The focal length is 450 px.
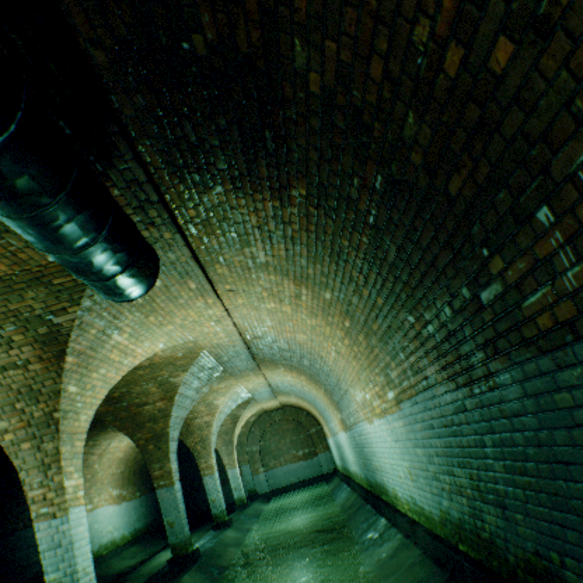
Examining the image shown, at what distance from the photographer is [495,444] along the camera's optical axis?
2959mm

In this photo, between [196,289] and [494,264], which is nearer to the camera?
[494,264]

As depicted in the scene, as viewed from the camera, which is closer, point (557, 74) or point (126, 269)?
point (557, 74)

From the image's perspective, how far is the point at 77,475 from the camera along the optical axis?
245 inches

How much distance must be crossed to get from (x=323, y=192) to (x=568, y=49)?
2284 mm

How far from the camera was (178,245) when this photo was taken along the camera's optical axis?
5.19 meters

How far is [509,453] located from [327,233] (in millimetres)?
2414

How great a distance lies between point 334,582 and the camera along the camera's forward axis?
256 inches

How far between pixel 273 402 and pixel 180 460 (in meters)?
7.76

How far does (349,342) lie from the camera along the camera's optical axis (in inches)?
258

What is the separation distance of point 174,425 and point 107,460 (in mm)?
8464

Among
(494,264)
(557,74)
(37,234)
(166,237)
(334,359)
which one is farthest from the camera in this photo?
(334,359)

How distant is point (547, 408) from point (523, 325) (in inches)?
17.7

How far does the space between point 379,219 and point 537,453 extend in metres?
1.88

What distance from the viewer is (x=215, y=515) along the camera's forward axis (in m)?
14.7

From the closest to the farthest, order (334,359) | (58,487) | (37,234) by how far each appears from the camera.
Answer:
(37,234) < (58,487) < (334,359)

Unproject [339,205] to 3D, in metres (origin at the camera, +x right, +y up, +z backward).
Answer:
(0.39, 0.67, -3.69)

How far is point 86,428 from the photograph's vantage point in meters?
6.68

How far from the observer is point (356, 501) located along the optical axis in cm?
1197

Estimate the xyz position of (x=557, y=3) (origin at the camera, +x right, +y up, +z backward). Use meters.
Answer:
(0.82, 0.87, -1.49)

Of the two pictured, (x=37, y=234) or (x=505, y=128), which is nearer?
(x=505, y=128)

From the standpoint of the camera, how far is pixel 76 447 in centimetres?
635

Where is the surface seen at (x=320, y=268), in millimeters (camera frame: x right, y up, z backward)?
(327, 241, -5118)
